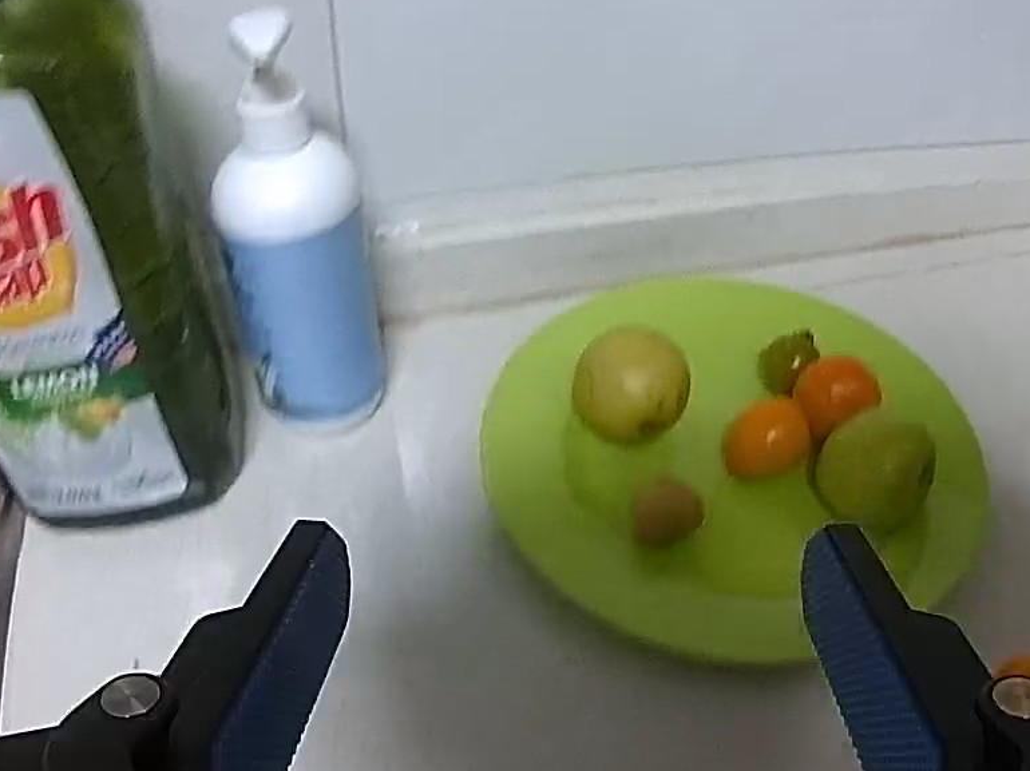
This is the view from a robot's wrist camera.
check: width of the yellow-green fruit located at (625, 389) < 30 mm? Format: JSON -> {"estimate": false}
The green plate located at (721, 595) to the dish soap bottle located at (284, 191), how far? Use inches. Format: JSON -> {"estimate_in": 8.7}
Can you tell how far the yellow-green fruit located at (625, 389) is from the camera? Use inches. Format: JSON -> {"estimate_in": 13.2}
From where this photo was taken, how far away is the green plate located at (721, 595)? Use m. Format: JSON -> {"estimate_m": 0.293}
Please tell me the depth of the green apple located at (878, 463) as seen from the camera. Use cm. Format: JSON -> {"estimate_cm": 29.9}
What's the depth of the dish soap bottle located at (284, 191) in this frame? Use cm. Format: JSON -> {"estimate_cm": 28.4}
